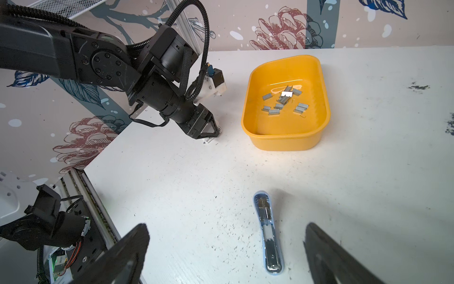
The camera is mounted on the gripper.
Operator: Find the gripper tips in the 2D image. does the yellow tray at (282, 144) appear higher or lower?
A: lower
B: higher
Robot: B
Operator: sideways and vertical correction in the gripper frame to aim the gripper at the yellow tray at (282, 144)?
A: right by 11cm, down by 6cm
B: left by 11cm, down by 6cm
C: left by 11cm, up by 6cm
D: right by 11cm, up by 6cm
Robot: A
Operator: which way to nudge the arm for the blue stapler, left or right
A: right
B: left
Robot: A
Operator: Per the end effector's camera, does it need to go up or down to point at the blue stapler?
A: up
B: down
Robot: B
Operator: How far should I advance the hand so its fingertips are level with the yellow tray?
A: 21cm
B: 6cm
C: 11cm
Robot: A
